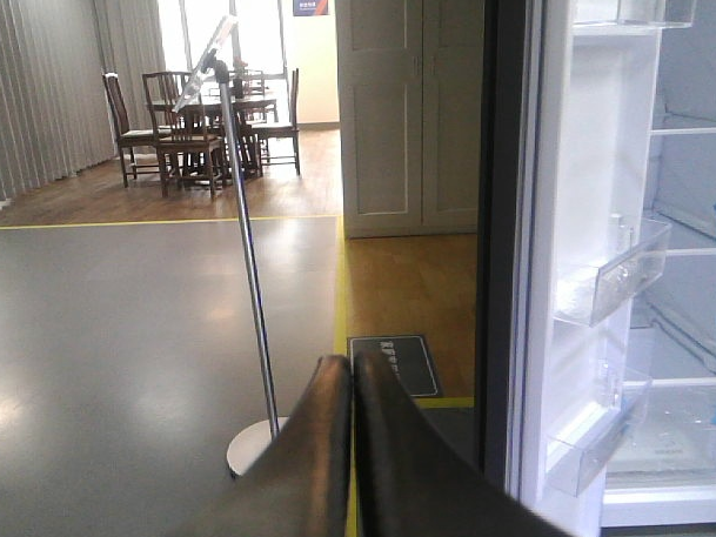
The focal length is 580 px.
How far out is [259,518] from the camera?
0.213 ft

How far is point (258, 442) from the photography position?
5.409ft

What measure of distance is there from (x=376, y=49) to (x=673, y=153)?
2.20 meters

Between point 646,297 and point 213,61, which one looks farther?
point 646,297

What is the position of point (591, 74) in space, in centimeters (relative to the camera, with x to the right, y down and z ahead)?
(32.0, -26.6, 80.1)

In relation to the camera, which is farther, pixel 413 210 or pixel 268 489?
pixel 413 210

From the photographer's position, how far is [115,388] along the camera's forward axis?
2033 millimetres

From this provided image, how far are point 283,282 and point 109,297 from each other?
0.84 m

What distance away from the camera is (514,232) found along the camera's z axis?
2.495 ft

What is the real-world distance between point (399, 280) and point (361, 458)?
9.183 ft

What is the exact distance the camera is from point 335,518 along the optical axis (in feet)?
0.22

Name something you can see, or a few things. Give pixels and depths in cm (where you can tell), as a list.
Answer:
- white panelled double door (399, 108): 341.3 cm
- table (253, 105)
- dark mat (393, 364)

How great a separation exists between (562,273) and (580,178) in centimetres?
13.9

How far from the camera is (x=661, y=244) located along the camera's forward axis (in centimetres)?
91.2

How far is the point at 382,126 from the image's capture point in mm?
3452

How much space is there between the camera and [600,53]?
80.0cm

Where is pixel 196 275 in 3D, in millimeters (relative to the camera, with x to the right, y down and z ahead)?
(-850, 37, 3074)

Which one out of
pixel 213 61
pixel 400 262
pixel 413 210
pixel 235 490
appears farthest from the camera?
pixel 413 210
